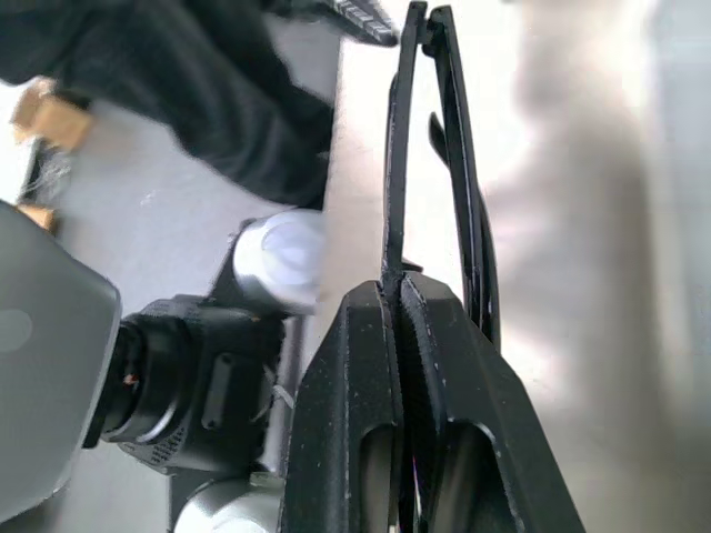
Prompt: Work out how far pixel (573, 390) is from the camera's viewpoint.
A: 14.1 cm
B: 10.0 cm
Response: A

Prompt: Depth to pixel (573, 202), please.
A: 22.0 cm
B: 15.7 cm
Response: B

Prompt: Depth comparison between pixel (542, 353) and pixel (248, 247): which is farther?
A: pixel (542, 353)
B: pixel (248, 247)
Response: B

Prompt: Is pixel (594, 332) more than 21 cm from where the picture was taken?
A: Yes
B: No
Response: B

Prompt: Check the photo: how much farther is pixel (608, 335) than pixel (401, 270)?
A: 9.4 cm
B: 4.6 cm
C: 2.2 cm
Response: B

Prompt: What's the spatial distance between pixel (573, 202) and pixel (542, 353)?
A: 11.2 cm
B: 45.2 cm
C: 22.5 cm
D: 5.5 cm
Response: D

Prompt: Distance between pixel (248, 247) and pixel (573, 390) please
A: 26.3 cm
B: 13.2 cm
C: 52.5 cm
Response: A

